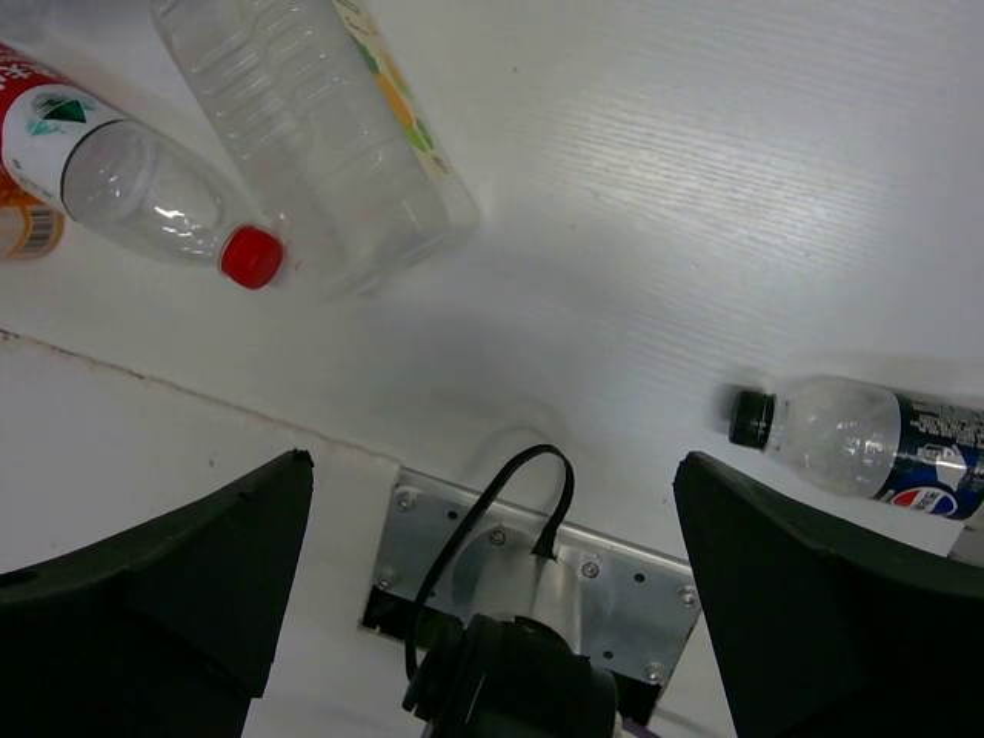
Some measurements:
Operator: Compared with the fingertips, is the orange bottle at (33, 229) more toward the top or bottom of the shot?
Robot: top
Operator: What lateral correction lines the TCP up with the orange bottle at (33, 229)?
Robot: 27.4 centimetres left
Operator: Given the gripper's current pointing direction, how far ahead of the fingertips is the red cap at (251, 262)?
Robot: 17.5 centimetres
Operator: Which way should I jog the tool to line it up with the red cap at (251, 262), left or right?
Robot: left
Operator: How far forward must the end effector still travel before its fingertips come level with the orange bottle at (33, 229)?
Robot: 22.0 centimetres
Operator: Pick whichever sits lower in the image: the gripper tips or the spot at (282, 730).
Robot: the spot at (282, 730)
